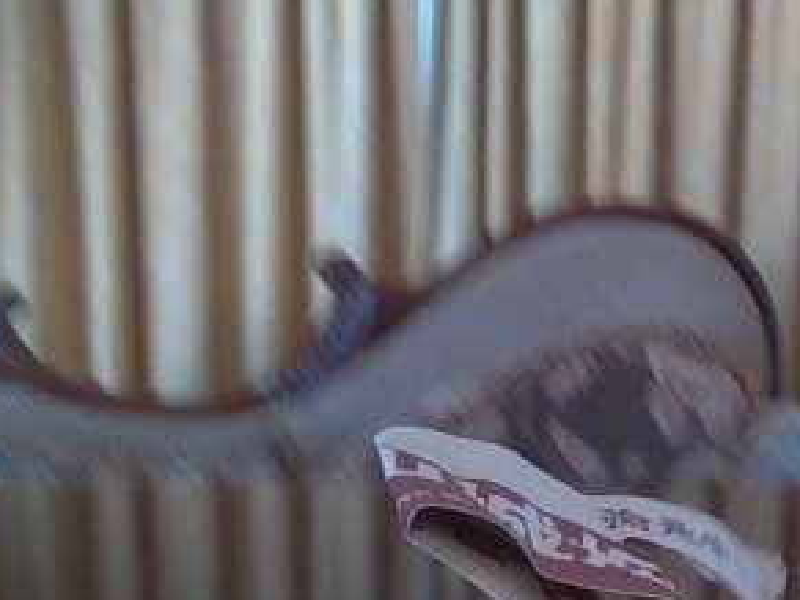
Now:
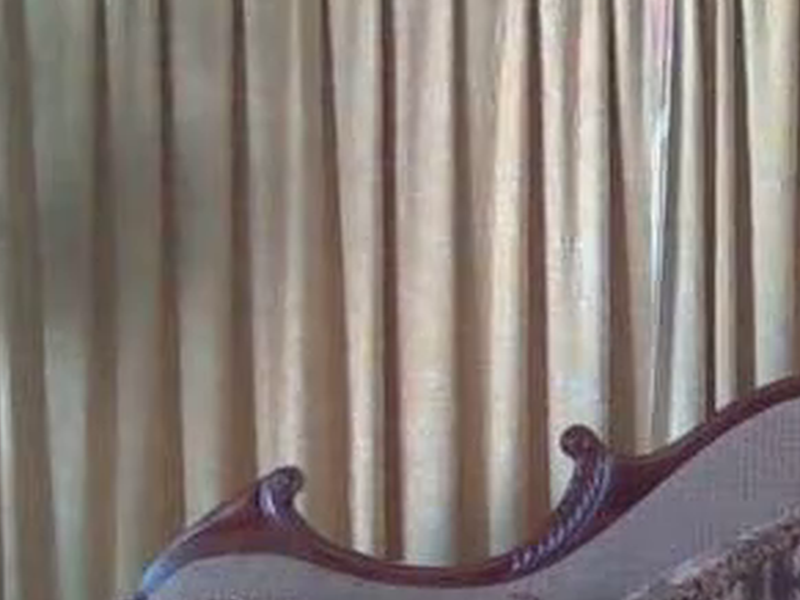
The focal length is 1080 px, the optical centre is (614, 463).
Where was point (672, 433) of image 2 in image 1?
[441, 267]
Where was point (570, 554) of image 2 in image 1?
[328, 386]
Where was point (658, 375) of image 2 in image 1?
[426, 206]
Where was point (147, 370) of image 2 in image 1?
out of view
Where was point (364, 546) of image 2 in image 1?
[102, 379]
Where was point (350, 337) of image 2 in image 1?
[83, 151]
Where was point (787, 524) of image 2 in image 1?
[547, 354]
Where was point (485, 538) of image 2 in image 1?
[239, 371]
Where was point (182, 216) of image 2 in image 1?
out of view
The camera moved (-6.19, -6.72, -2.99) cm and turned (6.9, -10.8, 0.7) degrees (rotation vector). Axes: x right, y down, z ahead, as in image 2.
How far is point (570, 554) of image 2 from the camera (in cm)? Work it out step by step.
Same point in image 1: (328, 386)
Lens distortion: small
Corrected for the turn = (328, 386) rotated by (-6.9, 10.8, -0.7) degrees = (538, 519)
Parallax in y = 519 - 554 = -35 px
Pixels from centre = 519 - 463 = 56 px
Depth = (focal length × move down - pixels from centre × move ahead) / parallax = (1080 × (-6.72) - 56 × (-2.99)) / (-35) = (-7257.6 - (-167.44)) / (-35) = -7090.16 / (-35) = 202.6 cm
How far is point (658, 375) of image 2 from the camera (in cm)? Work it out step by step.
Same point in image 1: (426, 206)
Lens distortion: small
Corrected for the turn = (426, 206) rotated by (-6.9, 10.8, -0.7) degrees = (631, 344)
Parallax in y = 344 - 375 = -31 px
Pixels from centre = 344 - 463 = -119 px
Depth = (focal length × move down - pixels from centre × move ahead) / parallax = (1080 × (-6.72) - (-119) × (-2.99)) / (-31) = (-7257.6 - 355.81) / (-31) = -7613.41 / (-31) = 245.6 cm
